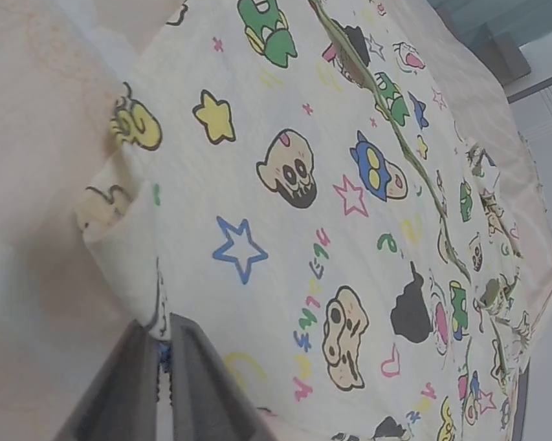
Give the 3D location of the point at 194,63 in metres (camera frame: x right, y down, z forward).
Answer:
(-0.031, -0.063, 0.123)

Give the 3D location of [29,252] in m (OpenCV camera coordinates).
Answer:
(-0.063, 0.011, 0.073)

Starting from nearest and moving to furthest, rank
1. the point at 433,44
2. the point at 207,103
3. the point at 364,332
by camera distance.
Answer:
the point at 207,103, the point at 364,332, the point at 433,44

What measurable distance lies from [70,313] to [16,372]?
2.2 centimetres

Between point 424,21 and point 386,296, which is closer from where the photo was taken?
point 386,296

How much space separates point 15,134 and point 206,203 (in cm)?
6.4

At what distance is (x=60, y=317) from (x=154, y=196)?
1.75 inches

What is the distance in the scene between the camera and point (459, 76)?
26.63 inches

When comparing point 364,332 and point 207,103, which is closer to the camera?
point 207,103

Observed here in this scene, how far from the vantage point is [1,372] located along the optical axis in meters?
0.066

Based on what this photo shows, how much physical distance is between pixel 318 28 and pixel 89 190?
0.196 meters

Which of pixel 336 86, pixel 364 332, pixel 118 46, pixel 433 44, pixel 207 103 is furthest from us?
pixel 433 44

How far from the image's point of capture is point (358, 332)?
166mm

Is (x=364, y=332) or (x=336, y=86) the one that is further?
(x=336, y=86)

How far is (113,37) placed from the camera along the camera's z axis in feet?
0.324

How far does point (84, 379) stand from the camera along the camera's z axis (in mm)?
82

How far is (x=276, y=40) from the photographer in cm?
17.3

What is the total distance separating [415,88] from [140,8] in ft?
0.944

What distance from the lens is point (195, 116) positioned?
0.117 m

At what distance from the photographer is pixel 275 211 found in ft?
0.446

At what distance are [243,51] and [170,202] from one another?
8.8cm

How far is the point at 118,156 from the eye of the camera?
94mm

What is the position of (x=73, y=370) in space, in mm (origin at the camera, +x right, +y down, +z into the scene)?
(-52, 44, 79)
